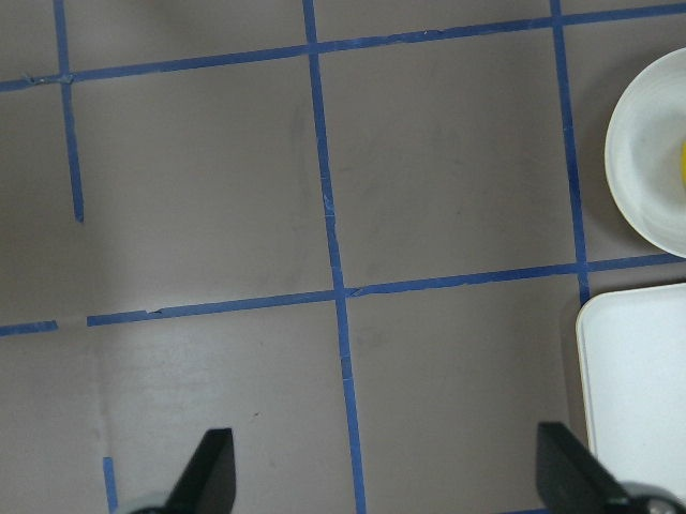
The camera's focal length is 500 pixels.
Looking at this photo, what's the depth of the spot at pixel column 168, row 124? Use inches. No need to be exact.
roughly 19 in
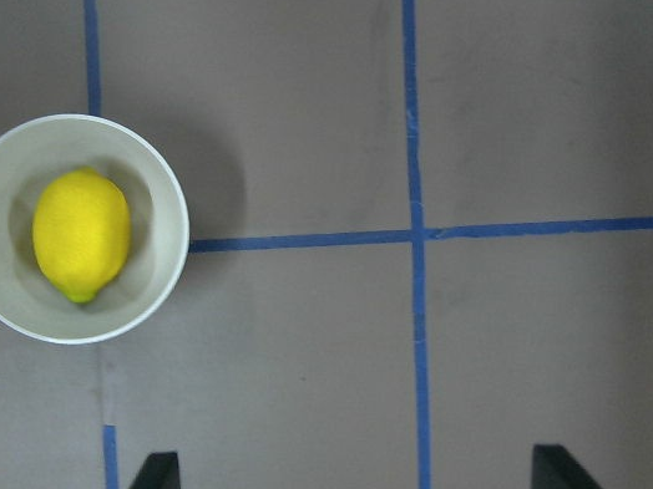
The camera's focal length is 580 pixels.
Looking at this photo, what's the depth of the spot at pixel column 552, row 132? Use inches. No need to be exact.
roughly 18 in
